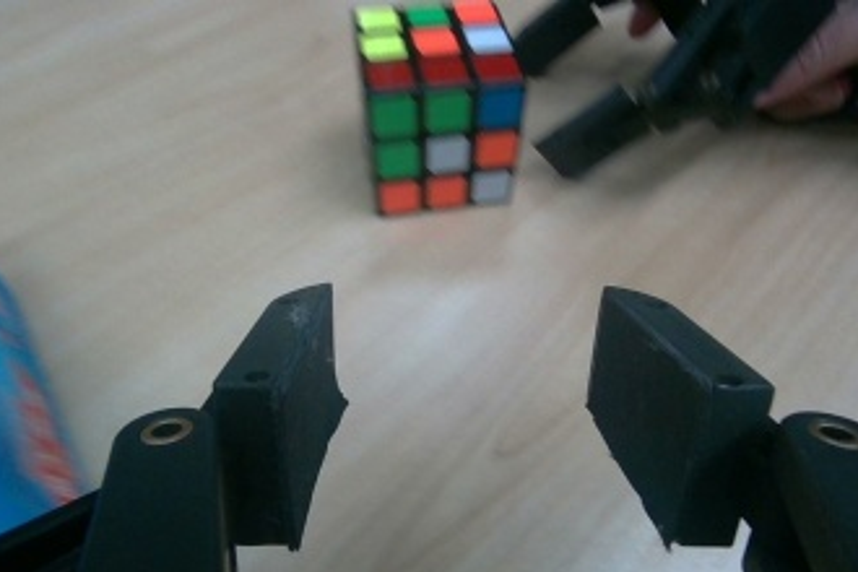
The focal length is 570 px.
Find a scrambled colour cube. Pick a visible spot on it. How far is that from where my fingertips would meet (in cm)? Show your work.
Where the fingertips would meet: at (461, 350), depth ≈ 11.4 cm
Scrambled colour cube: at (443, 76), depth ≈ 18.9 cm
Forward = object depth − fingertip depth = 18.9 − 11.4 = 7.5 cm
Right of the fingertips ≈ 0.0 cm
Down from the fingertips ≈ -8.7 cm
Distance = √(forward² + right² + down²) = √(7.5² + 0.0² + (-8.7)²) = 11.5 cm
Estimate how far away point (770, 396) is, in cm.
7.0
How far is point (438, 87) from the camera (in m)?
0.186
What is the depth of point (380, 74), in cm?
18.9
